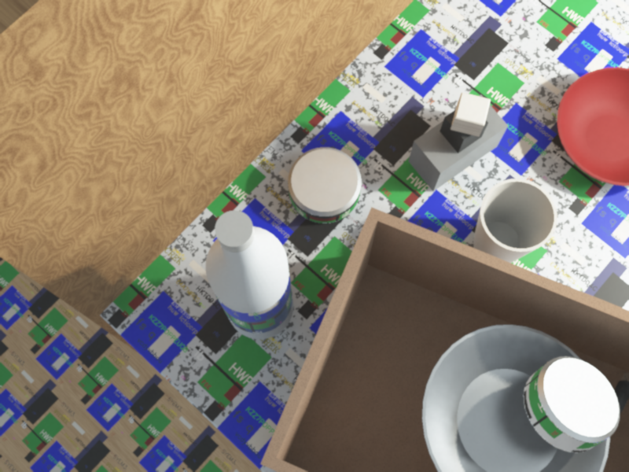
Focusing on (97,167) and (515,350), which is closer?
(97,167)

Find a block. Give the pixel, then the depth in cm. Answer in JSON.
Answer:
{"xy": [445, 158], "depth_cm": 91.4}

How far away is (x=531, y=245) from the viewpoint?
894 millimetres

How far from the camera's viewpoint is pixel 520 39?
1.03 meters

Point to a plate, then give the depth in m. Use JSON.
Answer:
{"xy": [493, 406], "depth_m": 0.799}

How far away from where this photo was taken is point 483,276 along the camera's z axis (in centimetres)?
80.2

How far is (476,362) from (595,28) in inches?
19.25

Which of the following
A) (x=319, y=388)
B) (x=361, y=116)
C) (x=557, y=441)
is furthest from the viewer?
(x=361, y=116)

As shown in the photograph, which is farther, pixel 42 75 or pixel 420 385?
pixel 420 385

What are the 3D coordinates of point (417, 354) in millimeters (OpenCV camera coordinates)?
(116, 133, 910)

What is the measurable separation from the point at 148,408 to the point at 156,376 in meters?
0.07

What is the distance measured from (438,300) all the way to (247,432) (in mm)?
260

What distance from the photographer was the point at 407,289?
3.054ft

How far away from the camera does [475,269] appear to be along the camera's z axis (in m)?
0.79

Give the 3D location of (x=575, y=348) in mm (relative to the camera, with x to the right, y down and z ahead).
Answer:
(290, 124, 901)

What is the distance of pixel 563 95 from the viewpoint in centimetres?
100.3

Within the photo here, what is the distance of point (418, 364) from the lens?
2.974 feet

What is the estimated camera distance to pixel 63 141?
0.61 meters

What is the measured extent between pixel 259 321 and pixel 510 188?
0.998 feet
